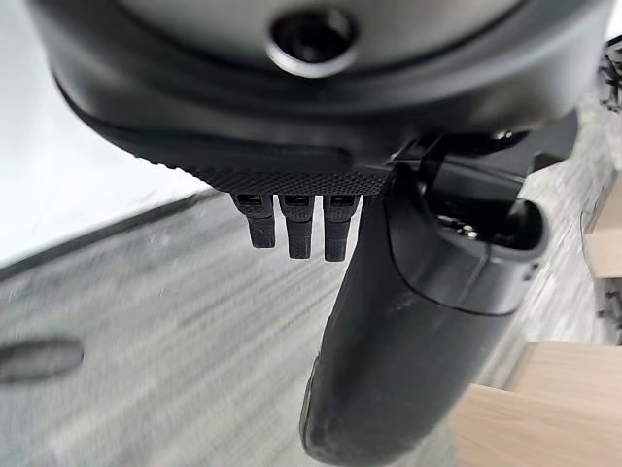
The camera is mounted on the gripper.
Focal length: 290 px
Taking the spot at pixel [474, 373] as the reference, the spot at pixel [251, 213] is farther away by 6 cm.
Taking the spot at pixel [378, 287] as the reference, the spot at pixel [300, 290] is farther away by 68 cm.
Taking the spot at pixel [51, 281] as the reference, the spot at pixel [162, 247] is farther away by 10 cm.
